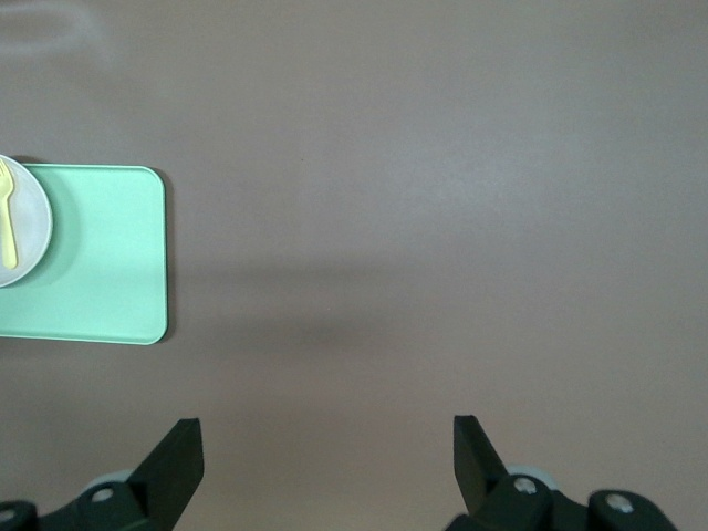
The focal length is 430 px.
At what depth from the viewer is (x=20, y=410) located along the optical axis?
0.687 meters

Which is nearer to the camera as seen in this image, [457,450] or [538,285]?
[457,450]

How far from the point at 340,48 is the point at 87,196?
0.426 m

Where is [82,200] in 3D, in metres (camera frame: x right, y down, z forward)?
(-0.409, -0.099, 0.632)

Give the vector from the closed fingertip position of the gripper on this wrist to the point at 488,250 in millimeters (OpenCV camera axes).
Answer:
(194, -83, 430)

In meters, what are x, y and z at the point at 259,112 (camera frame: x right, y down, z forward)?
(-0.136, -0.217, 0.598)

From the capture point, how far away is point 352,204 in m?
0.603

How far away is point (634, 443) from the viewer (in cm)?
60.8

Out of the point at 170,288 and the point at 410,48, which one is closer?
the point at 410,48

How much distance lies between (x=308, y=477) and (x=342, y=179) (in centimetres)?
45.4

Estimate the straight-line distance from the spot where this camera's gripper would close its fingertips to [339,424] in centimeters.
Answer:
51.1

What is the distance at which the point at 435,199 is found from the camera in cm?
59.2

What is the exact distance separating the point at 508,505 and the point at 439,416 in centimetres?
56.3

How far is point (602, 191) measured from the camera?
0.572 meters

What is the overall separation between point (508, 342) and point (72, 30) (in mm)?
765

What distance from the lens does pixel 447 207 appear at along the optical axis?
0.592 meters

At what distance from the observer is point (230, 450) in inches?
26.13

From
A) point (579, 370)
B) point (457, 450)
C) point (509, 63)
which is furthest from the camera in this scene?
point (579, 370)

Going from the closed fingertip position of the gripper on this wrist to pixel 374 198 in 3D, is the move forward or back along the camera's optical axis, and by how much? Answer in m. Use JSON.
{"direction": "forward", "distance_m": 0.435}

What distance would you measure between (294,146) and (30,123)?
1.313 feet

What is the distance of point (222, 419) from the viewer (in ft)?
2.161

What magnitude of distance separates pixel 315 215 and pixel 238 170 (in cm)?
12.8

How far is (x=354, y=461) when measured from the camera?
648 mm

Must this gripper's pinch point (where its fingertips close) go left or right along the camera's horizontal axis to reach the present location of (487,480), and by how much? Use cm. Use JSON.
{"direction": "right", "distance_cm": 4.5}

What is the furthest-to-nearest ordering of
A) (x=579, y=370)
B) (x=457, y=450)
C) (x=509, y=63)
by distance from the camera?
1. (x=579, y=370)
2. (x=509, y=63)
3. (x=457, y=450)

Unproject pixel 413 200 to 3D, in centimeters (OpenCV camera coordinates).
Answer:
(7.8, -9.2, 59.5)

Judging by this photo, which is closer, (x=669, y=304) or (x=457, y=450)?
(x=457, y=450)
